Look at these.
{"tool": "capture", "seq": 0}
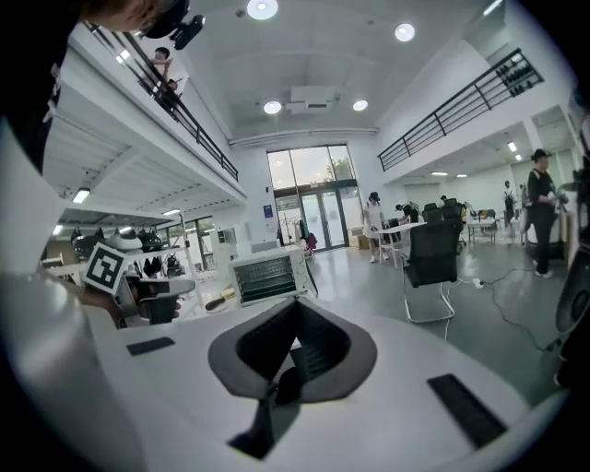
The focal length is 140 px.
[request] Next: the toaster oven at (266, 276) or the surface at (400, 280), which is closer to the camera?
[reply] toaster oven at (266, 276)
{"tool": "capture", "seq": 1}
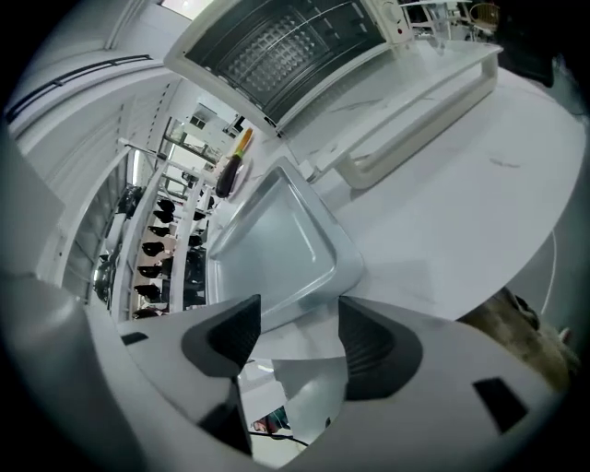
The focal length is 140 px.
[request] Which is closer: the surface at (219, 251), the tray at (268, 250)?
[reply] tray at (268, 250)
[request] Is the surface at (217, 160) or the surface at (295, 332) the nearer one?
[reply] surface at (295, 332)
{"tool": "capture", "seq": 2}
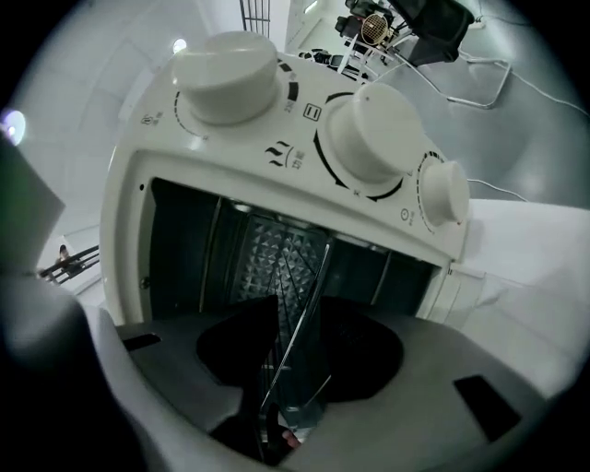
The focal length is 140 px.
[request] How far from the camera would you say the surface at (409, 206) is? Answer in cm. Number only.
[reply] 6
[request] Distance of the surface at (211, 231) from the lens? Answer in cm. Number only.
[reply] 10
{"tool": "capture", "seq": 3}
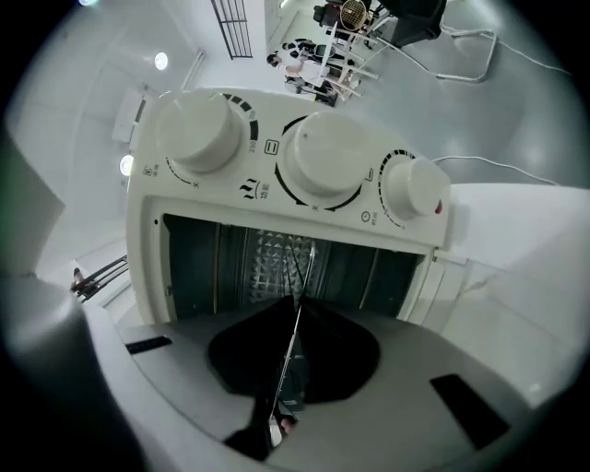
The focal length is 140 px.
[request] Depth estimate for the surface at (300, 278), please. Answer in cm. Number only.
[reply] 36
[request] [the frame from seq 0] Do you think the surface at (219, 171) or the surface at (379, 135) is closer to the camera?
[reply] surface at (219, 171)
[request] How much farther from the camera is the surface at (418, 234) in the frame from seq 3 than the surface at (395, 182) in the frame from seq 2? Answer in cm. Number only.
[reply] 3
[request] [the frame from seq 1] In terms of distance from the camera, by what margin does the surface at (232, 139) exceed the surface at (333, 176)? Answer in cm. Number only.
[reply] 324
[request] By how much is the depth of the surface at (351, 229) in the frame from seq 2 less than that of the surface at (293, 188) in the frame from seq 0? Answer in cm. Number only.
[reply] 510
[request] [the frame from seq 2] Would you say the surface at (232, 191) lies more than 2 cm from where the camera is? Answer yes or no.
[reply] Yes
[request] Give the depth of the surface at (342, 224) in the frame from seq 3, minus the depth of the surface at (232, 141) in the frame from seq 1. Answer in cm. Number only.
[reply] -335
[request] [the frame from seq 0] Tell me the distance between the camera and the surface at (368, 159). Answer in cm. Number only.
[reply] 489
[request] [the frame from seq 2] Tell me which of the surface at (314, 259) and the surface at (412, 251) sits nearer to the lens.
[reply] surface at (412, 251)
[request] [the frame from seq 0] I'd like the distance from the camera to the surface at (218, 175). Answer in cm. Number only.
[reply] 288
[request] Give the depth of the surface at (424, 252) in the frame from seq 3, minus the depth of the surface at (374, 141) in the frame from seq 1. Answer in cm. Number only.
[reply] -3
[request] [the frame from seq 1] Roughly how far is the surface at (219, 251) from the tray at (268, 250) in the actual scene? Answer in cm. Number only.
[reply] 18
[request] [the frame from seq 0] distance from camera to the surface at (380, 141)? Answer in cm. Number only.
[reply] 452
